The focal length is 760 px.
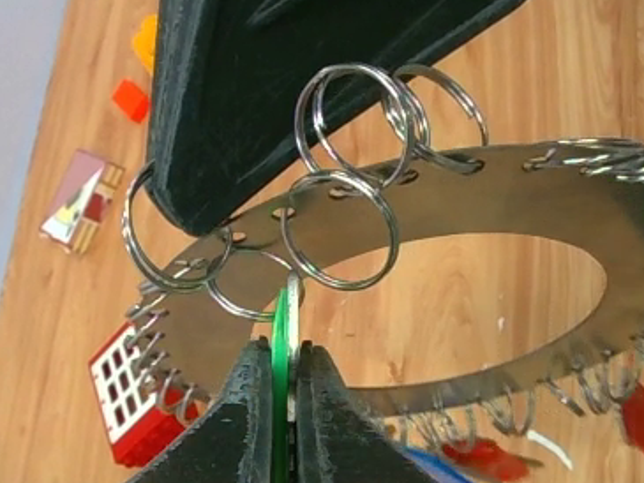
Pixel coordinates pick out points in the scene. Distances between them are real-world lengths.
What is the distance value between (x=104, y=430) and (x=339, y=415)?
1.805 feet

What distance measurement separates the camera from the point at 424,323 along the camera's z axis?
0.46 m

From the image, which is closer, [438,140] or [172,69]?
[172,69]

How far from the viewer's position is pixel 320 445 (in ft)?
0.31

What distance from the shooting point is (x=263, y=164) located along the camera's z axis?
0.448ft

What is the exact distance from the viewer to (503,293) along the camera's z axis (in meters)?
0.43

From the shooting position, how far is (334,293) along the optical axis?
509 mm

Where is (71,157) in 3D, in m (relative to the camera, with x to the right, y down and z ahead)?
(-0.247, -0.082, 0.745)

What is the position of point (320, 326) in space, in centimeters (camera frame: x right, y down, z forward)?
(-0.2, 5.7, 50.6)

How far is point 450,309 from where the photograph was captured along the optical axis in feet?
1.47

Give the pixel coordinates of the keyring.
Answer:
[593, 203]

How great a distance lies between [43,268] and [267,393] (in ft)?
2.26

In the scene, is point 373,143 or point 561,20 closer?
point 561,20

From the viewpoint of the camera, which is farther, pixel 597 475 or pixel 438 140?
pixel 438 140

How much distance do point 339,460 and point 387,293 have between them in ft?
1.29

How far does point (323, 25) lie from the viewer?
13.5cm

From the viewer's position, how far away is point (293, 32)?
0.13 metres

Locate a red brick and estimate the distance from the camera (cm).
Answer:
(126, 401), 55.3 cm

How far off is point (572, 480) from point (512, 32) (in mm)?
274
